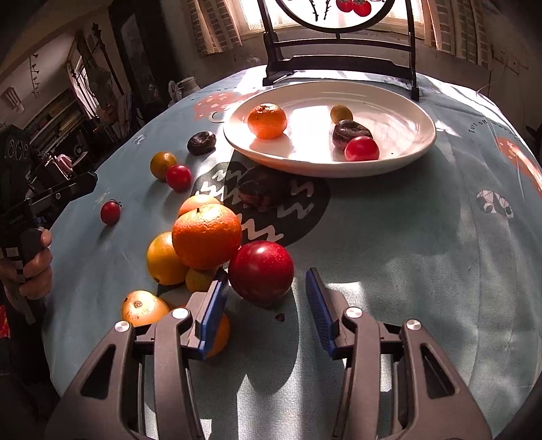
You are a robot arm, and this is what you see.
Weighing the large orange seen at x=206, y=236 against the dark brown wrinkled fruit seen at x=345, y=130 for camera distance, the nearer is the large orange.
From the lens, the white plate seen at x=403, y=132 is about 19.9 cm away.
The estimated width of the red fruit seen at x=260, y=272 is 3.6 cm.
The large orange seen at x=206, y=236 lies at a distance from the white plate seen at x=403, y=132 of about 24.7 cm.
